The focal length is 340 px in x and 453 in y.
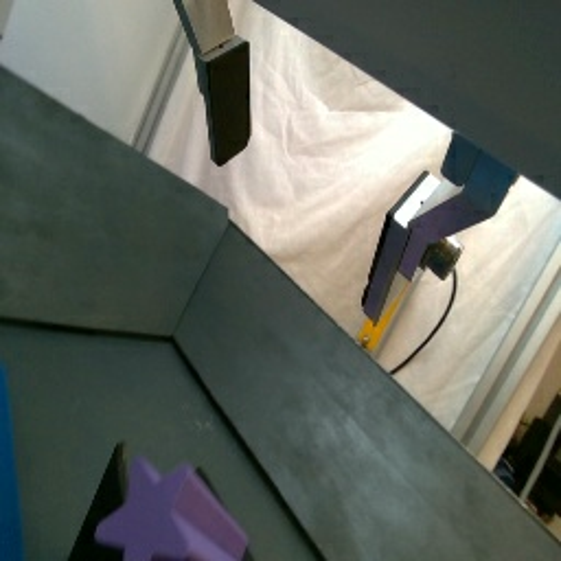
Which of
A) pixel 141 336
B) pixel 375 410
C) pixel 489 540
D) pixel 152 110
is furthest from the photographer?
pixel 152 110

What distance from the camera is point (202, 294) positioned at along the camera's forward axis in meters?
0.566

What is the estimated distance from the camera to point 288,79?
2.456ft

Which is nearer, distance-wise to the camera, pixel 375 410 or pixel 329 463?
pixel 329 463

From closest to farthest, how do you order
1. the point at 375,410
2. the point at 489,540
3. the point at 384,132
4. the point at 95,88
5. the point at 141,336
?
the point at 489,540, the point at 375,410, the point at 141,336, the point at 384,132, the point at 95,88

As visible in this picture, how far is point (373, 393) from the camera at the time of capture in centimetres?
46.9

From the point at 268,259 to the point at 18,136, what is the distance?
36.9 cm

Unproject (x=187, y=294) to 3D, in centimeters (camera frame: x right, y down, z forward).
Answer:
(-14.0, 1.4, 55.7)

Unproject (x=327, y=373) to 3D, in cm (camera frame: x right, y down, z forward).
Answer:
(7.6, 9.6, 48.5)

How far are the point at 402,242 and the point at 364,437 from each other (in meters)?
0.366

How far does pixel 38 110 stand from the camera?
0.394 meters

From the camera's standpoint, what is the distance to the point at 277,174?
0.713 meters

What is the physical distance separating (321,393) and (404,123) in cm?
39.7

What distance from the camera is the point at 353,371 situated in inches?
19.20

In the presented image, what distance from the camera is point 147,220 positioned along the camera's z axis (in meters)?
0.507

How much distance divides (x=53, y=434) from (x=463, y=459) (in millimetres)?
447

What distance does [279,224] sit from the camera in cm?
68.2

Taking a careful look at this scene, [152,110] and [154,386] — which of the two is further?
[152,110]

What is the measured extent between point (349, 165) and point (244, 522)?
48.9 centimetres

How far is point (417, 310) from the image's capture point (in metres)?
0.569

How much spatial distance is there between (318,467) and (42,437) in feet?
0.945

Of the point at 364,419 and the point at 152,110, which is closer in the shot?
the point at 364,419

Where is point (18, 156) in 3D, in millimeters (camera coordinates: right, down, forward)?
(-278, -103, 369)
